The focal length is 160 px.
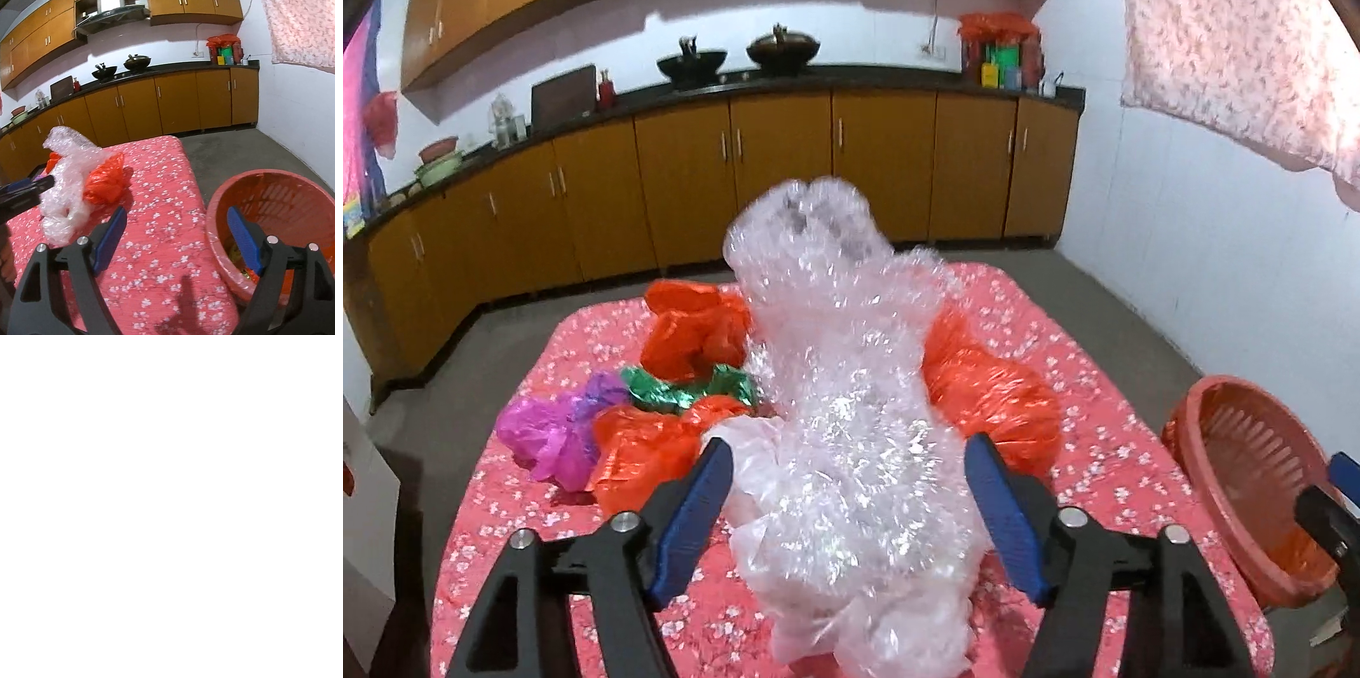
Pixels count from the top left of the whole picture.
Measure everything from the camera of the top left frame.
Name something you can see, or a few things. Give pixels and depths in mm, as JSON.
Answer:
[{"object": "red basket", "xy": [294, 185], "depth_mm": 263}]

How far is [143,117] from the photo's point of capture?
1581mm

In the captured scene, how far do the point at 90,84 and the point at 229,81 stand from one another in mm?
1774

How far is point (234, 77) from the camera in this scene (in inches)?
54.02

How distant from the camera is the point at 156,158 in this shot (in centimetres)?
40.7

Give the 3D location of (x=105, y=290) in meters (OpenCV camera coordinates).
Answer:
(-0.084, 0.157, 0.146)

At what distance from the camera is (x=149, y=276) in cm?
16.2

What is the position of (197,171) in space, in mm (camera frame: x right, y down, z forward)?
(234, 27, 1199)

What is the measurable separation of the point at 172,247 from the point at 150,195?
0.390ft

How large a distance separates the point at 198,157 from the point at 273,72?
3.890ft

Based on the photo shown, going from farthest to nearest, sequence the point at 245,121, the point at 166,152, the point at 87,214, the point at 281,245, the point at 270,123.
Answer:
the point at 245,121, the point at 270,123, the point at 166,152, the point at 87,214, the point at 281,245

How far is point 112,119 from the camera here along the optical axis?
1.555 metres

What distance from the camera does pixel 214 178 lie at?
3.575 ft

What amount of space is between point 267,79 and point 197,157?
1.155 metres

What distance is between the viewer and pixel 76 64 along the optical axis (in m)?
1.577

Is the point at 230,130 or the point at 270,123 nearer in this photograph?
the point at 270,123

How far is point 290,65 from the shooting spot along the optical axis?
0.823 m

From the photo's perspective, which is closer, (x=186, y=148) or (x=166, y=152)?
(x=166, y=152)
